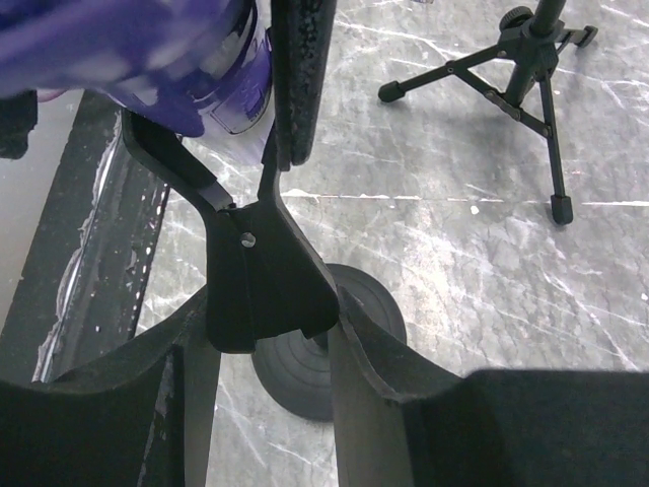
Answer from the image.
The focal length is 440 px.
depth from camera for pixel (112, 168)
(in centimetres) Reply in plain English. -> The depth at pixel (112, 168) is 39.3 cm.
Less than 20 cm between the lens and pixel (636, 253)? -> no
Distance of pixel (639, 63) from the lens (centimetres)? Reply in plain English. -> The z-distance from the camera to pixel (639, 63) is 37.4 cm.
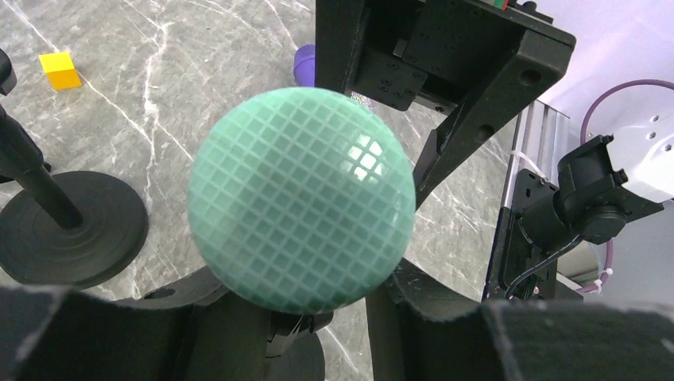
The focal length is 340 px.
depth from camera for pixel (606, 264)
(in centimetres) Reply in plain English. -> The depth at pixel (606, 264) is 45.7 cm.
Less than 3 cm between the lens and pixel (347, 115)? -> no
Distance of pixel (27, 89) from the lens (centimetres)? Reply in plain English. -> The z-distance from the camera to pixel (27, 89) is 35.1 cm.
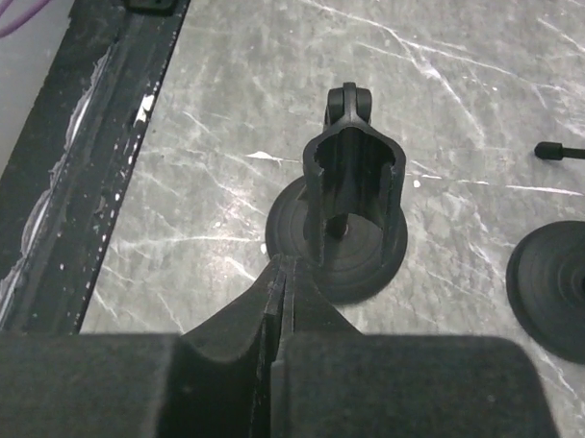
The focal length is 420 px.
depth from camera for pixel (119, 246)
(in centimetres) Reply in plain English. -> The depth at pixel (119, 246) is 36.0 cm.
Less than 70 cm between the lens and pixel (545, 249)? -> yes
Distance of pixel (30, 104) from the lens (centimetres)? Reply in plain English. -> The z-distance from the camera to pixel (30, 104) is 41.5 cm.
